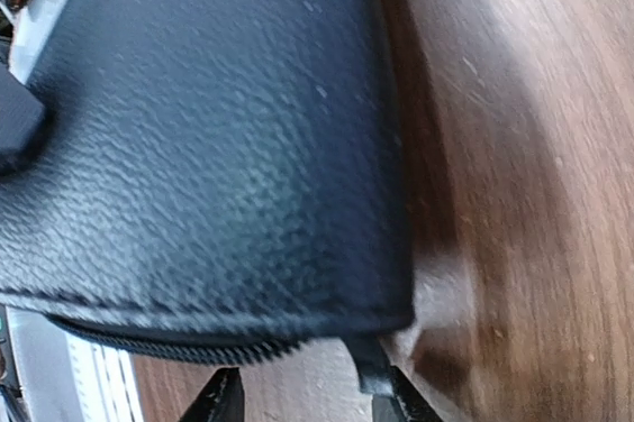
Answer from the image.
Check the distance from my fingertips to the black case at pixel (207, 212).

6.4 centimeters

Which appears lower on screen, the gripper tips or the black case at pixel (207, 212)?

the gripper tips

